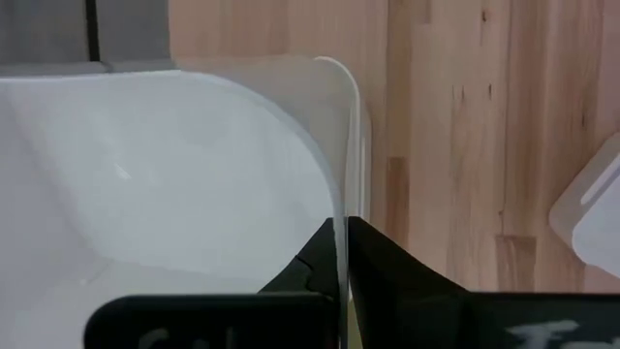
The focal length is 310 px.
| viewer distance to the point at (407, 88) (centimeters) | 36.2 |
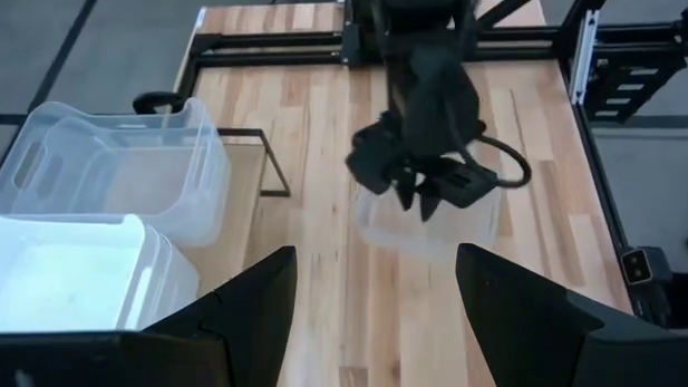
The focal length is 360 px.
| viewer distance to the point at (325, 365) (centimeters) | 48.7 |
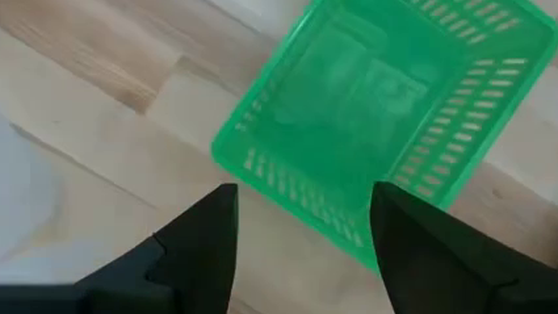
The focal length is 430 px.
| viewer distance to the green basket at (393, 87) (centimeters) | 26.5 |
